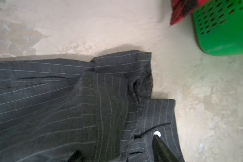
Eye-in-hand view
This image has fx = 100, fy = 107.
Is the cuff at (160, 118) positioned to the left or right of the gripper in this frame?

right

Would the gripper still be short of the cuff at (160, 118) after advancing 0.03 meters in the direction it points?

yes

